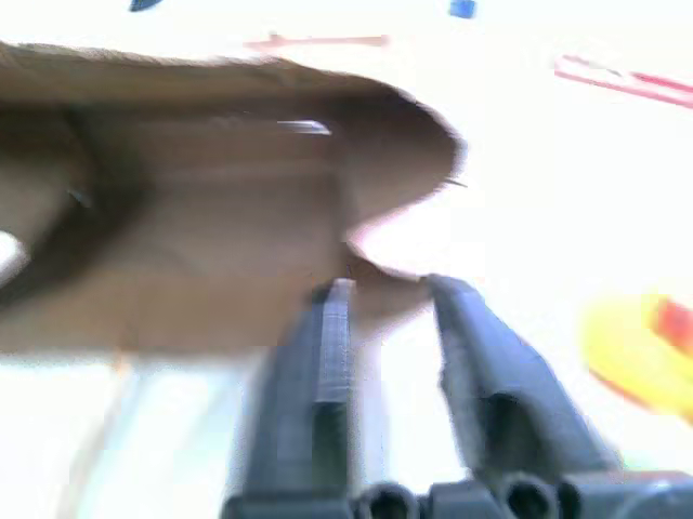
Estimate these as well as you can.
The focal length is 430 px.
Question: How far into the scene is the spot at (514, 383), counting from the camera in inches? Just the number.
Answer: 2.5

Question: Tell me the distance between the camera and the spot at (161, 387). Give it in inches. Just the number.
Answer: 6.5

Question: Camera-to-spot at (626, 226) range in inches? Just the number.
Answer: 9.8

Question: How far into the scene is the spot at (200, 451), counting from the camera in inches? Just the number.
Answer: 5.9

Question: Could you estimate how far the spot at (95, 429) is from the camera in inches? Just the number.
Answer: 6.0

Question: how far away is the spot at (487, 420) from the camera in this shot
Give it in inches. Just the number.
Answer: 2.6

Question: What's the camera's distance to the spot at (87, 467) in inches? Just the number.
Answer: 5.7

